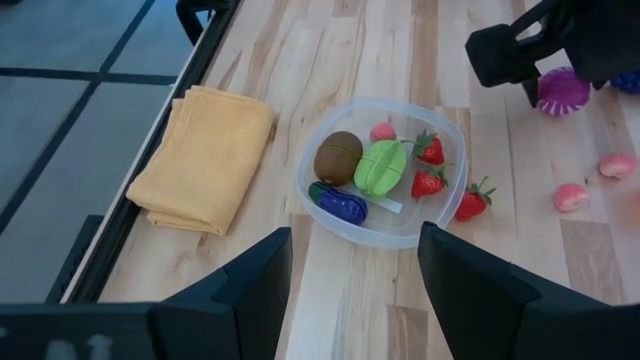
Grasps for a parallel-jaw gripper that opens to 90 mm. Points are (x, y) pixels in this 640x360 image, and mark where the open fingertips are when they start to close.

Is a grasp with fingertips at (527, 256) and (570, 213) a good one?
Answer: No

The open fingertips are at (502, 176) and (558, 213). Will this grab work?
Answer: No

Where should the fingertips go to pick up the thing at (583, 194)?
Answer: [[546, 185], [586, 218]]

